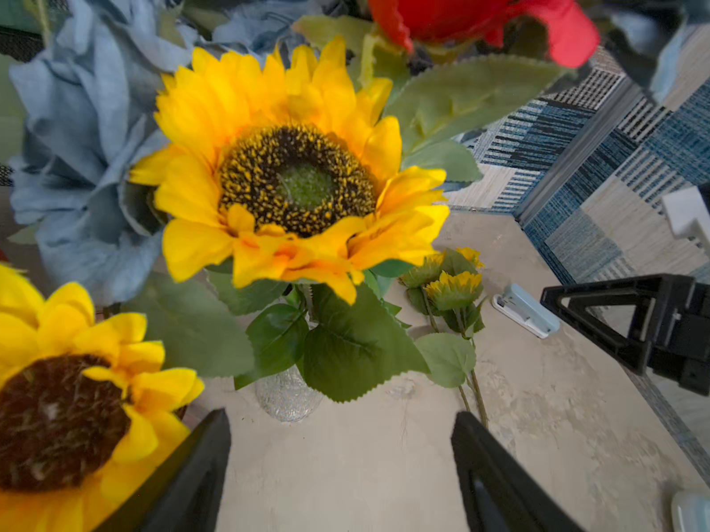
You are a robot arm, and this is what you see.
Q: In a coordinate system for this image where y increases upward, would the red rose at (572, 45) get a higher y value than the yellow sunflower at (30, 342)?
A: yes
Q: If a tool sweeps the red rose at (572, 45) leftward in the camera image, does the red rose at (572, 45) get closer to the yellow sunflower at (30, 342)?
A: yes
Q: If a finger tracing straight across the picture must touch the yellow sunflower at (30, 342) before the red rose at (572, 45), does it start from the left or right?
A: left
